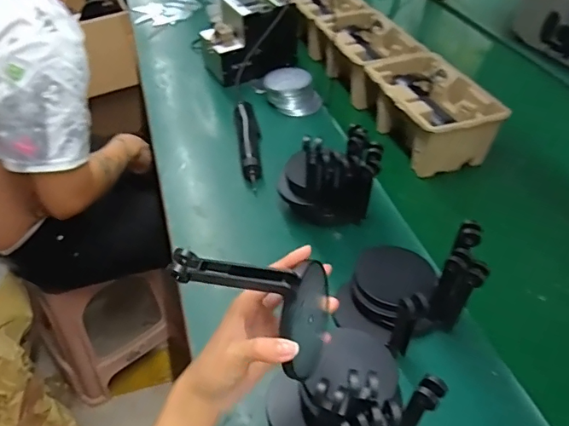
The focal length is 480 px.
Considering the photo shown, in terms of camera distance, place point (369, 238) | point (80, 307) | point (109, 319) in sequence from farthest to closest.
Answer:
point (109, 319), point (80, 307), point (369, 238)

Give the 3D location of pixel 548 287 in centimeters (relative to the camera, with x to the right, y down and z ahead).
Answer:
(47.0, 13.3, 89.2)

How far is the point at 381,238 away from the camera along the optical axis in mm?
712

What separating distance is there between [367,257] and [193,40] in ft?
2.615

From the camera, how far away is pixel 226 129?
2.965 feet

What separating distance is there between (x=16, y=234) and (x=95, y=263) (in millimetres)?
173

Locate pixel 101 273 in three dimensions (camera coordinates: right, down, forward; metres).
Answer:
(-0.390, 0.130, 0.992)

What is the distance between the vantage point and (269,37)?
982mm

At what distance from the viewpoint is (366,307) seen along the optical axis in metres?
0.596

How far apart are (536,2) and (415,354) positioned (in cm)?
91.4

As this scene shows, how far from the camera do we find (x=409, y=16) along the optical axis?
1.738 metres

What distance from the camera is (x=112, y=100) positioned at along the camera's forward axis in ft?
3.962

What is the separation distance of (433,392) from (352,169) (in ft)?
0.972

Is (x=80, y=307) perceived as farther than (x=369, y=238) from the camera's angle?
Yes

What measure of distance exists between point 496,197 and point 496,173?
6.0 cm

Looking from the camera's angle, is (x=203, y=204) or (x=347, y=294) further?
(x=203, y=204)

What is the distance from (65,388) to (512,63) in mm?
1432

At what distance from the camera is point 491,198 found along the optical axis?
107.1 centimetres

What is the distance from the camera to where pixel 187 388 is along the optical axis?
0.392m

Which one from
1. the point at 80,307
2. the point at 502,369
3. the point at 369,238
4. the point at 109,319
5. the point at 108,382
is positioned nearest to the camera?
the point at 502,369

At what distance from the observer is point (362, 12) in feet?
3.415

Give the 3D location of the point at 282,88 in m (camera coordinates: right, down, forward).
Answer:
(-0.004, -0.248, 0.950)

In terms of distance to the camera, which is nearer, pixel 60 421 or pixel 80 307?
pixel 60 421
